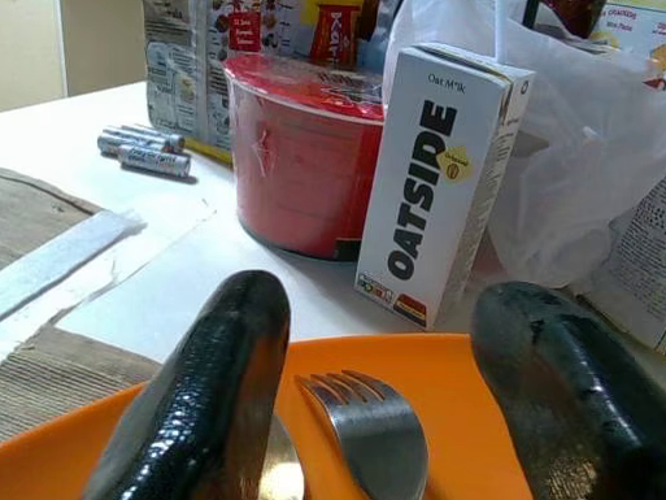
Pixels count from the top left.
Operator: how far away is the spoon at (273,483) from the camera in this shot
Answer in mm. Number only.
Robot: 138
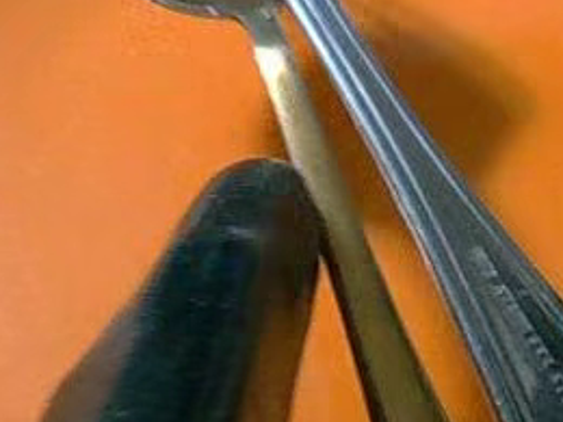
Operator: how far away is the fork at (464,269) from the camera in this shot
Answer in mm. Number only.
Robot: 98
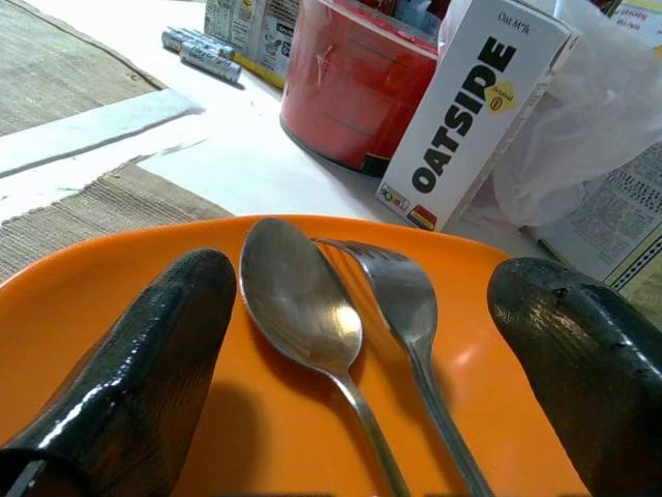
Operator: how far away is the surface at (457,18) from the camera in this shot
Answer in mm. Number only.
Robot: 192
